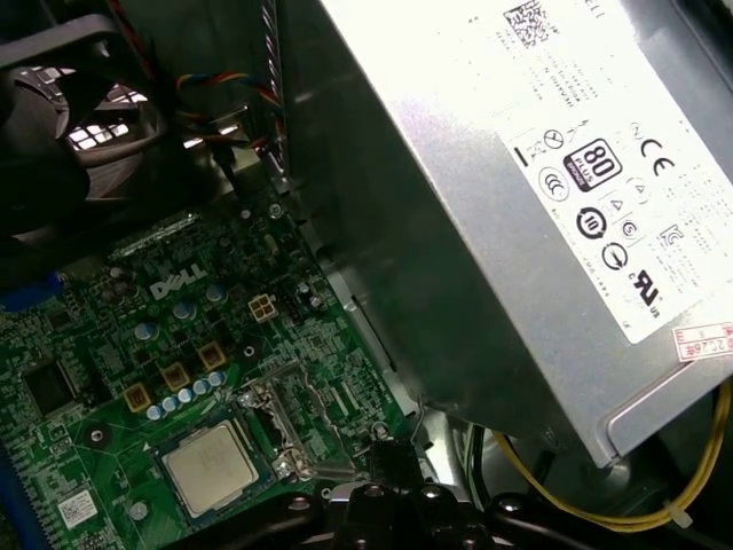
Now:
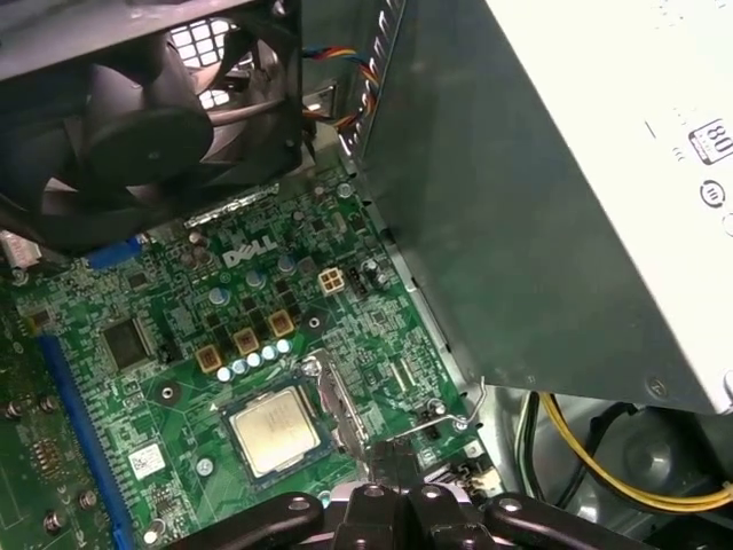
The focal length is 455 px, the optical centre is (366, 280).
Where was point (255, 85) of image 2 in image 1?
[146, 116]
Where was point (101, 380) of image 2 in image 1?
[25, 428]
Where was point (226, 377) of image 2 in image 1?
[156, 415]
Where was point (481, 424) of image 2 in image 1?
[431, 444]
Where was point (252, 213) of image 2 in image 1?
[179, 241]
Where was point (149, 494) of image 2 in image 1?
[81, 543]
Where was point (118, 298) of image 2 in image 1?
[40, 340]
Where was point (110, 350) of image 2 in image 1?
[32, 395]
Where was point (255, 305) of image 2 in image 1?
[187, 337]
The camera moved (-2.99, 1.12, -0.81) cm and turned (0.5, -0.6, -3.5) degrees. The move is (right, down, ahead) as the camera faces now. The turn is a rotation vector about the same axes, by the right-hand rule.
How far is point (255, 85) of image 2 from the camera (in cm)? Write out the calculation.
Same point in image 1: (146, 116)
Lens distortion: small
With the camera's turn undone = (146, 116) rotated by (-0.5, 0.6, 3.5) degrees = (163, 108)
Shift in x = 163 - 255 = -92 px
Pixels from centre = 163 - 366 = -203 px
Depth = (focal length · move right - pixels from centre · move ahead) / shift = (455 · (-2.99) - (-203) · (-0.81)) / (-92) = (-1360.45 - 164.43) / (-92) = -1524.88 / (-92) = 16.6 cm
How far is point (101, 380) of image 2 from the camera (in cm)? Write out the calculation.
Same point in image 1: (25, 428)
Lens distortion: small
With the camera's turn undone = (25, 428) rotated by (-0.5, 0.6, 3.5) degrees = (23, 410)
Shift in x = 23 - 101 = -78 px
Pixels from centre = 23 - 366 = -343 px
Depth = (focal length · move right - pixels from centre · move ahead) / shift = (455 · (-2.99) - (-343) · (-0.81)) / (-78) = (-1360.45 - 277.83) / (-78) = -1638.28 / (-78) = 21.0 cm
